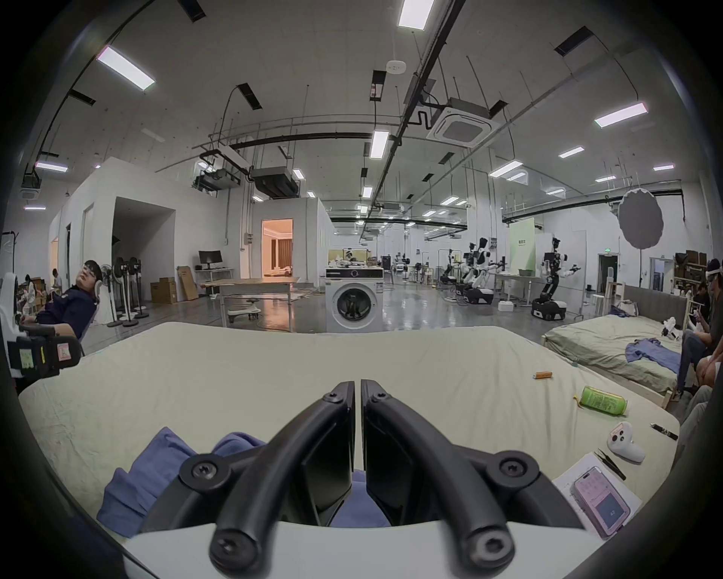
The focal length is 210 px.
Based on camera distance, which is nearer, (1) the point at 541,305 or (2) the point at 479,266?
(1) the point at 541,305

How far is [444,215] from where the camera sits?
26.830 ft

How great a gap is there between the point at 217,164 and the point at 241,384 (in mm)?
6832

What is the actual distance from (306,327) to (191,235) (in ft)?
14.836

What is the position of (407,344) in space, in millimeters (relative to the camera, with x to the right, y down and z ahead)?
(189, 223, 847)

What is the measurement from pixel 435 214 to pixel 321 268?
5.152 metres

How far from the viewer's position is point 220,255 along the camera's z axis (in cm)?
533.9

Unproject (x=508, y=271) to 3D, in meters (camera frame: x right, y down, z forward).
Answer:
(3.878, -0.481, 4.772)

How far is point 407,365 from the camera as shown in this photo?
670 millimetres

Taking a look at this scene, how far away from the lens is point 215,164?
4541 millimetres

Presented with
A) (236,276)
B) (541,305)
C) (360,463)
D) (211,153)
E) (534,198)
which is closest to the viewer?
(360,463)

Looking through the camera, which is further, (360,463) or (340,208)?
(340,208)

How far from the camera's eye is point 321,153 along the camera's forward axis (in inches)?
278.67

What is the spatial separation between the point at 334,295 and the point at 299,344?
4.176 ft

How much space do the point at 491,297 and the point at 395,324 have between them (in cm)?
273.2

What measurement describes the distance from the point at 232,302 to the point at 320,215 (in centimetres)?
409.3

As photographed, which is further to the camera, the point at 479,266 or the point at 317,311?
the point at 479,266

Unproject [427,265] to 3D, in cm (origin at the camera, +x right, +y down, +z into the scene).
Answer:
(250.7, -95.8, 790.6)

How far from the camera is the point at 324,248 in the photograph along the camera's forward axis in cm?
753.7

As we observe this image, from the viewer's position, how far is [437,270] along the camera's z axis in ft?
25.998

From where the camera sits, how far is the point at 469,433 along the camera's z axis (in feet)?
1.121

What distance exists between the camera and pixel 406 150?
21.973 feet

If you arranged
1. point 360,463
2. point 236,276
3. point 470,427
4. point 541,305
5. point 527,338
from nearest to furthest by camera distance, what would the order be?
1. point 360,463
2. point 470,427
3. point 527,338
4. point 541,305
5. point 236,276
